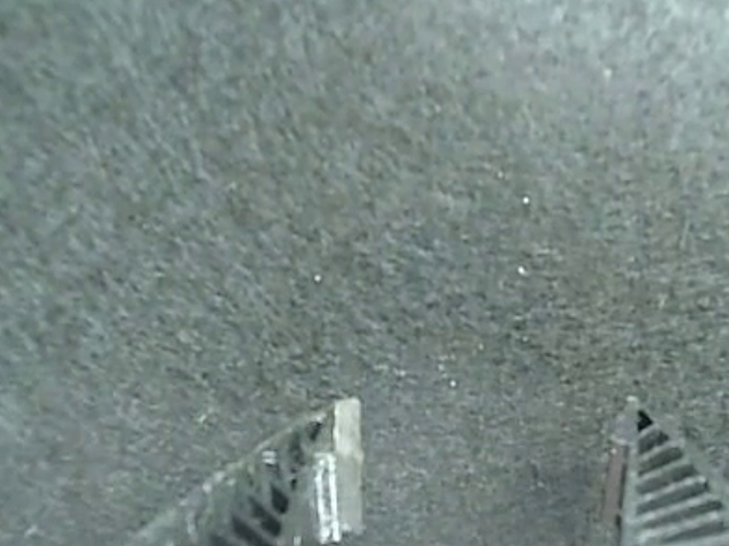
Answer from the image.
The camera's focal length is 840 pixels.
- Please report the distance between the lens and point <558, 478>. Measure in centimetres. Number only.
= 13.6
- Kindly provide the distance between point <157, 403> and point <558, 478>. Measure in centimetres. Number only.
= 6.9
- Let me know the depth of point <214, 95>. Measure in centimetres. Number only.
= 13.8
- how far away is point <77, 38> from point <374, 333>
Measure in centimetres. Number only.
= 6.6
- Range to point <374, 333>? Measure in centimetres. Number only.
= 14.3
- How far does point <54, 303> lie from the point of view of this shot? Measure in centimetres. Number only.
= 14.4
